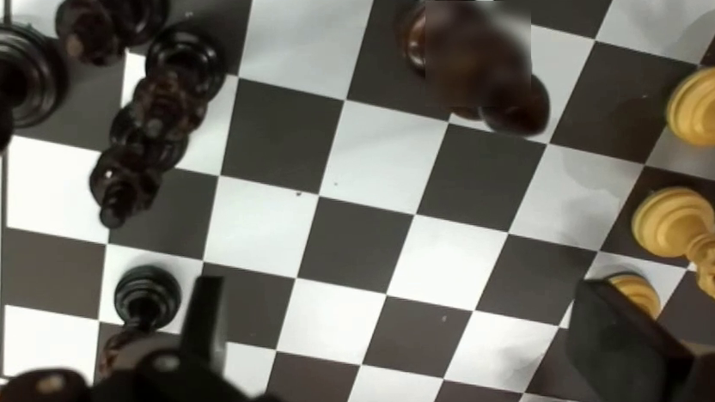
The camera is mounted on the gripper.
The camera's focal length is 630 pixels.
**Estimate how far from the lens the chessboard @ <335, 245> is. Report lengths in cm.**
25.9

**Length of the straight line joining the chessboard @ <335, 245> and point <574, 331>? Report lengths in cm.**
11.4

**What's the z-distance of point <667, 307> from the camera? Report lengths in cm.**
28.9

**Distance from camera to point <47, 194>: does it exceed 40 centimeters? Return a boolean.**
False

**Has point <590, 230> got more than 20 centimeters of space between it and the camera? Return a boolean.**
True

**Give the depth of point <261, 374> relative to the camera. Report lengths in cm.**
28.5

